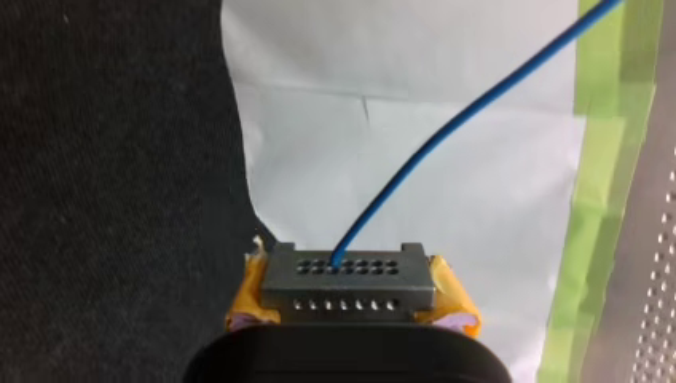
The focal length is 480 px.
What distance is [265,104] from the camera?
51.0 centimetres

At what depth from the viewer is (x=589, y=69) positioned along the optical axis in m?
0.350

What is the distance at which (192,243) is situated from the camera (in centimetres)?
52.0

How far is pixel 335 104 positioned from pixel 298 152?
0.264 feet

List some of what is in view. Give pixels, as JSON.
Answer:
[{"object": "connector", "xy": [348, 280]}]

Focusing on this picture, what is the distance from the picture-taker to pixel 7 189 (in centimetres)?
33.7

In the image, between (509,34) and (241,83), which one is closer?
(509,34)

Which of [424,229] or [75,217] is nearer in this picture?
[75,217]

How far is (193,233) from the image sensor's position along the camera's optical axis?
52.2cm

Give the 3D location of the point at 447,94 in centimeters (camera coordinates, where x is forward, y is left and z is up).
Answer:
(41.0, -9.1, 9.4)

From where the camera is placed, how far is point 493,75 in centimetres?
38.3

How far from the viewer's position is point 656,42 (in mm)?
322

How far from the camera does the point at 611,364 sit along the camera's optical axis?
483 millimetres

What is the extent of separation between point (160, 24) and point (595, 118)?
36.1 cm

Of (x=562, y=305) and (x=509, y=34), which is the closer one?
(x=509, y=34)

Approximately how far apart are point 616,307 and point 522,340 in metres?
0.108

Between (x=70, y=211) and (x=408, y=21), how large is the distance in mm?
314

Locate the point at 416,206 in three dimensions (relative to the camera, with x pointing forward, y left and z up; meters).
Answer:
(0.494, -0.079, -0.002)
